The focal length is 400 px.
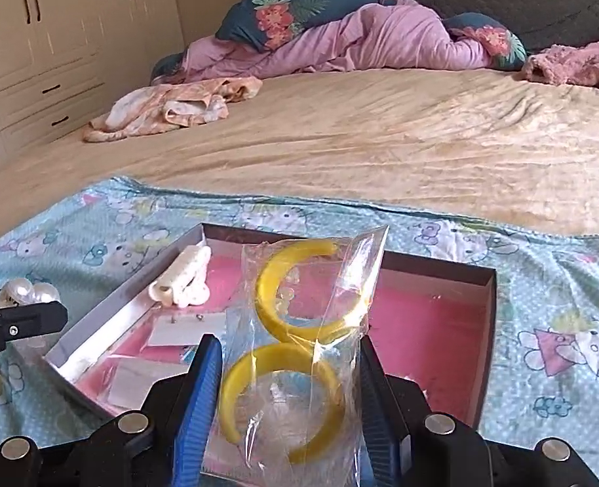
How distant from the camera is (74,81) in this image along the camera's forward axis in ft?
6.602

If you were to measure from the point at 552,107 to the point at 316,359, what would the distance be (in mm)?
1017

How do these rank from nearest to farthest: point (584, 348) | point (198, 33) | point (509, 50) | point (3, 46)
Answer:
point (584, 348) < point (509, 50) < point (3, 46) < point (198, 33)

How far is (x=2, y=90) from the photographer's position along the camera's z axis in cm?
160.9

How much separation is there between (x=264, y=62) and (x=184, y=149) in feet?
2.571

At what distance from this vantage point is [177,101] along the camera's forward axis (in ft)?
3.444

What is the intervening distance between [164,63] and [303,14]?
57.0 cm

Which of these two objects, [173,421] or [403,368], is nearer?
[173,421]

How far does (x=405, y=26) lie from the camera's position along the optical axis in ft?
4.124

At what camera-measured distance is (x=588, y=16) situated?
1.253 meters

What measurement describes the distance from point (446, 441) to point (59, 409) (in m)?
0.305

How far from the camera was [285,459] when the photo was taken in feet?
0.340

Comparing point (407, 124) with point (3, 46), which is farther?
point (3, 46)

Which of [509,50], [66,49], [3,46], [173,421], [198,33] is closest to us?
[173,421]

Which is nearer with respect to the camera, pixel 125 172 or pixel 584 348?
pixel 584 348

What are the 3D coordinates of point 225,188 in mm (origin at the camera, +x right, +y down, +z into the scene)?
(-109, -82, 586)

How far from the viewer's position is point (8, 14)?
1478mm

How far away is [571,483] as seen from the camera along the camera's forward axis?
0.168ft

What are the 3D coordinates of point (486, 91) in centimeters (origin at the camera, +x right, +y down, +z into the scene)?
(51.4, -41.4, 96.2)

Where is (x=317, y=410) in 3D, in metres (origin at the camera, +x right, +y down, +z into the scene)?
(0.005, 0.047, 0.108)

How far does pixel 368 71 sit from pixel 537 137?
83.3cm

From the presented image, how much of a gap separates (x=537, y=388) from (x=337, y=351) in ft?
0.699

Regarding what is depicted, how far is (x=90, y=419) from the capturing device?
0.256 meters
